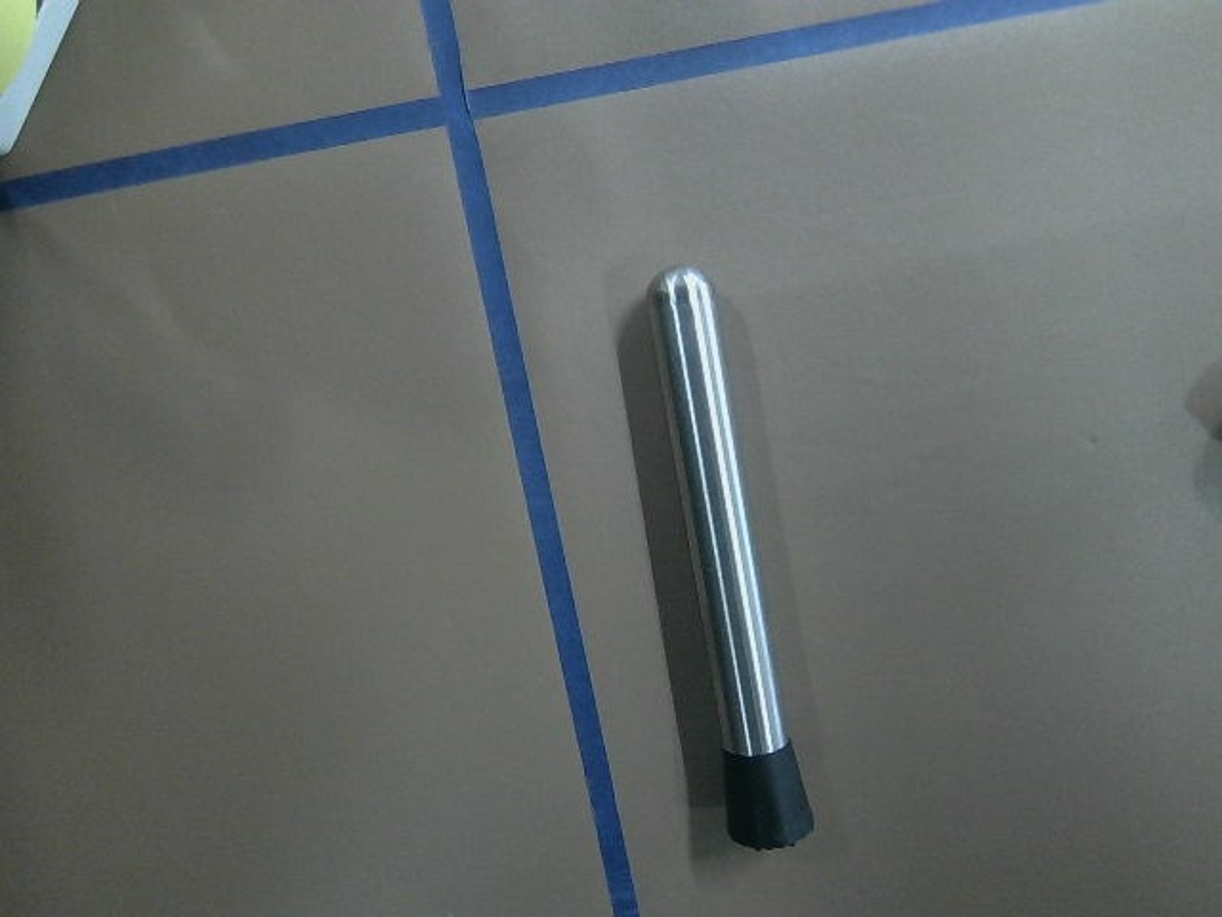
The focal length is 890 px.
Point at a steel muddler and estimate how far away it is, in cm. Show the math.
Pixel: (728, 575)
Opposite edges: (665, 274), (775, 848)
Apparent size = sqrt((775 - 665)^2 + (848 - 274)^2) = 584 px
Real size ≈ 20.8 cm
Distance = focal length * real size / apparent size = 890 * 20.8 / 584 = 31.7 cm
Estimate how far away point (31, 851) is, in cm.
33.1
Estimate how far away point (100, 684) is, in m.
0.32
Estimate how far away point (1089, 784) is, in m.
0.35
